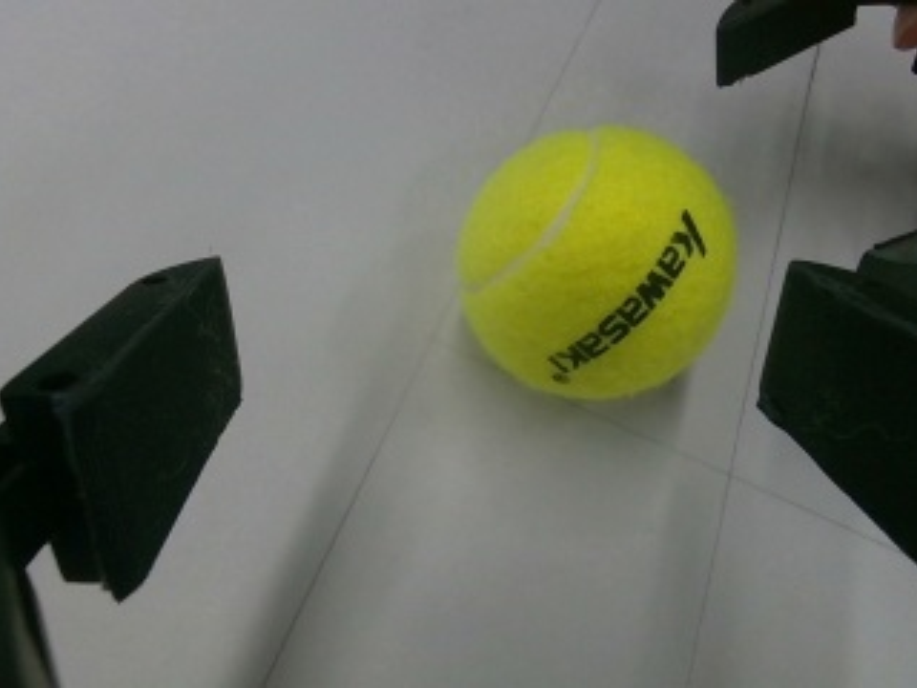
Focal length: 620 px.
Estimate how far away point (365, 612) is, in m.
0.143
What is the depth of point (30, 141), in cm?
18.1
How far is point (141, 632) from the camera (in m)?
0.133
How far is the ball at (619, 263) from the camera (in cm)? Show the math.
Real size ≈ 6.1 cm
Endpoints: (459, 263), (735, 263)
Apparent size = 735 − 459 = 276 px
Distance = focal length × real size ÷ apparent size = 620 × 6.1 ÷ 276 = 13.7 cm
